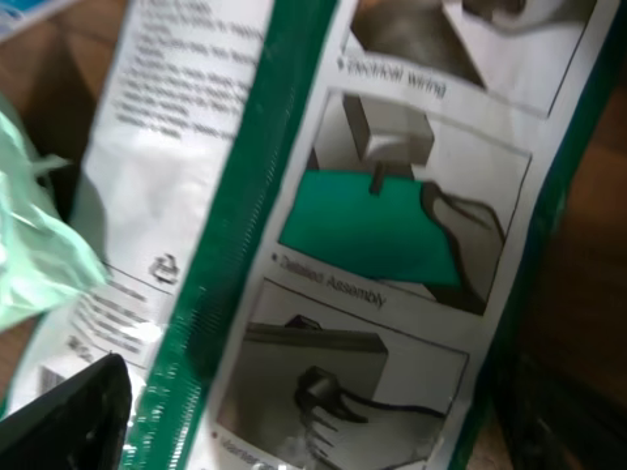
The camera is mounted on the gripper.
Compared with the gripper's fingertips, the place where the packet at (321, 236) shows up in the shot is higher.
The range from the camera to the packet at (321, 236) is 9.9 cm.
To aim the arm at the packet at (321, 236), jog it 0.5 cm right and 2.9 cm up.
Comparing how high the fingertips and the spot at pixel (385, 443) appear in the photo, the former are higher.
